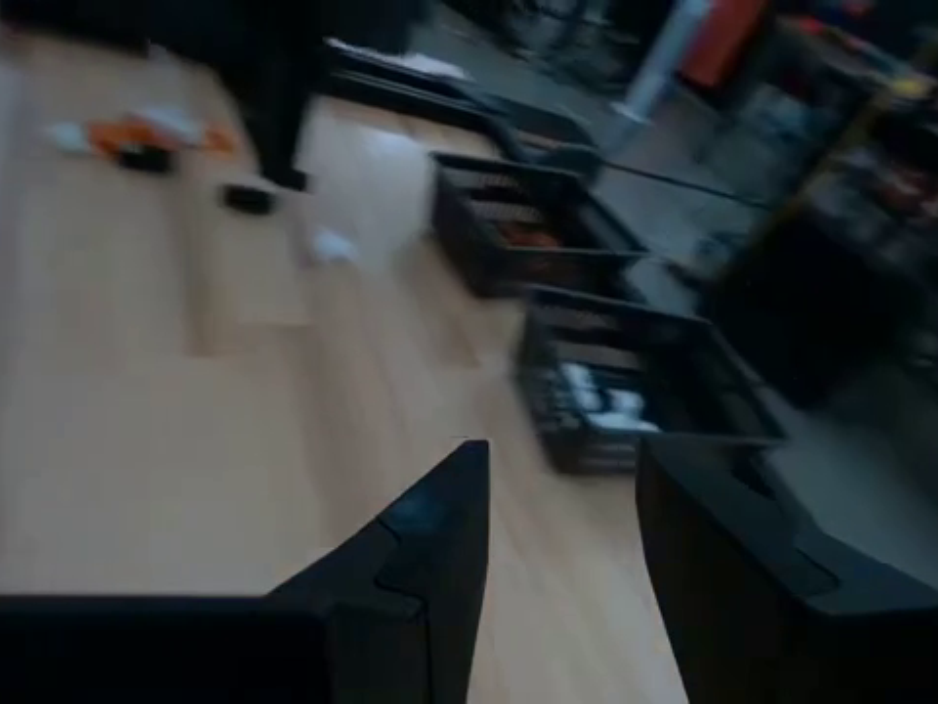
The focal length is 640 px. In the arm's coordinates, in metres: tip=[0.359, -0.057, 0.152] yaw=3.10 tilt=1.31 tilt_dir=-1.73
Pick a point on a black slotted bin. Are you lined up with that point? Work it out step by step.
Black slotted bin: at (653, 352)
Where the gripper would land, going straight down: below the picture
Error right in the picture ≈ 0.168 m
Error up in the picture ≈ 0.286 m
Picture right, in the arm's axes = (cos(yaw), sin(yaw)) = (cos(3.10), sin(3.10)) = (-0.999, 0.042)
Picture up, in the arm's axes = (-sin(yaw), cos(yaw)) = (-0.042, -0.999)
Move = error right × picture right + error up × picture up = 0.168 × (-0.999, 0.042) + 0.286 × (-0.042, -0.999) = (-0.180, -0.279) m
Target = tip + move = (0.359, -0.057) + (-0.180, -0.279) = (0.179, -0.336) m
Length of the move = √((-0.180)² + (-0.279)²) = 0.332 m
Lined up (within 0.02 m)? 0.332 ≥ 0.02, so no
